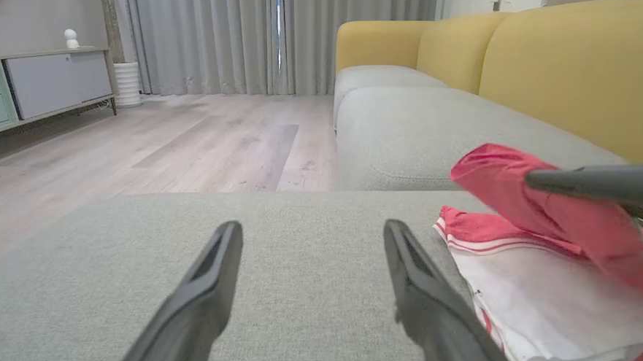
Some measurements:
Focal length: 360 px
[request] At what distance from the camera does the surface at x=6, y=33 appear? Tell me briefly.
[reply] That's 2.09 m.
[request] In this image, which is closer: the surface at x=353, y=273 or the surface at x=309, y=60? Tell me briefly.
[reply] The surface at x=353, y=273 is closest.
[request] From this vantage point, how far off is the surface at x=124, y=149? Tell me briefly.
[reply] About 1.91 m.
